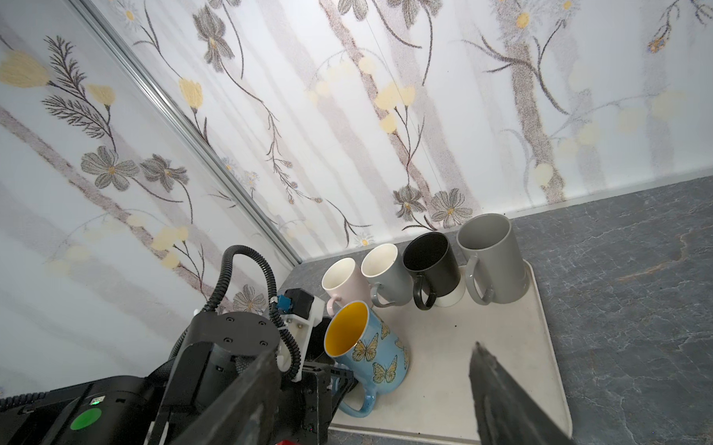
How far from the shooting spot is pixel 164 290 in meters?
0.682

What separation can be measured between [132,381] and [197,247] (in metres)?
0.574

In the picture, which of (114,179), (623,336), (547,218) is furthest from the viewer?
(114,179)

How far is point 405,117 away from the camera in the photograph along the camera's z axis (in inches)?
22.05

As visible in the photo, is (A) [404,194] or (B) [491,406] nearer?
(B) [491,406]

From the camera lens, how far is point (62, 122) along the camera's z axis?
1.941 feet

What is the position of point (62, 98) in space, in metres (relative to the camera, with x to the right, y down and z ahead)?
(-0.634, -0.251, 0.598)

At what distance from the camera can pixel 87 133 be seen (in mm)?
620

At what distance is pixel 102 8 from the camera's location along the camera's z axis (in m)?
0.706

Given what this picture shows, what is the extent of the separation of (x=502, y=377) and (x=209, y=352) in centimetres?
21.3

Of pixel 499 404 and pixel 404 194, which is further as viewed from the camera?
pixel 404 194

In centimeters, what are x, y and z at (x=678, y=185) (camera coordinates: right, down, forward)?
(51.9, -5.5, 39.6)

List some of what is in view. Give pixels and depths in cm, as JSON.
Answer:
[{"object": "mug", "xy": [373, 346], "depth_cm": 37.2}, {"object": "beige tray", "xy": [455, 375], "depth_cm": 37.8}]

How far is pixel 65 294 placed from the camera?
56.0 centimetres

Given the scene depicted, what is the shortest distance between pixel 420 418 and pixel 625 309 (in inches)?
11.69

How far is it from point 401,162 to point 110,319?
28.47 inches

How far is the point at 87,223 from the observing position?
0.597 m

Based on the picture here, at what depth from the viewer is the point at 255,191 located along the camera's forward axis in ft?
2.885
